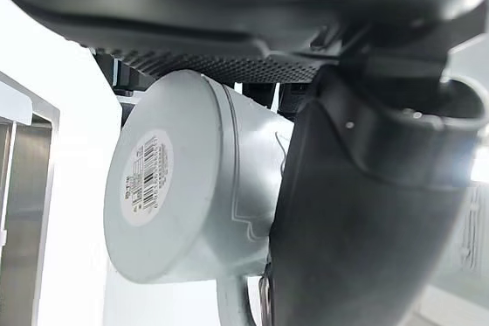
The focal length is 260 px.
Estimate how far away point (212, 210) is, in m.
0.064
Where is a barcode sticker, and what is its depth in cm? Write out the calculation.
Position in the image: (148, 171)
Edge pixels: (133, 224), (160, 130)
Span in the image = sqrt((160 - 133)**2 + (224 - 130)**2) = 98 px
Physical span ~ 3.2 cm
Distance from the camera = focal length * physical span / span in the image = 260 * 3.2 / 98 = 8.5 cm
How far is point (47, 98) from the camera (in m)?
0.367
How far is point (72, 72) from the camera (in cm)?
45.8
